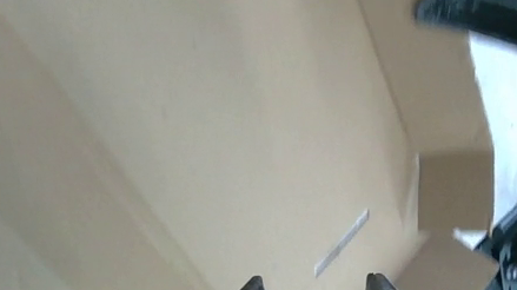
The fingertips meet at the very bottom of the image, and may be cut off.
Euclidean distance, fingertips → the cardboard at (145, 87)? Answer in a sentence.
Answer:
The Euclidean distance from the gripper fingertips to the cardboard at (145, 87) is 14.2 cm.
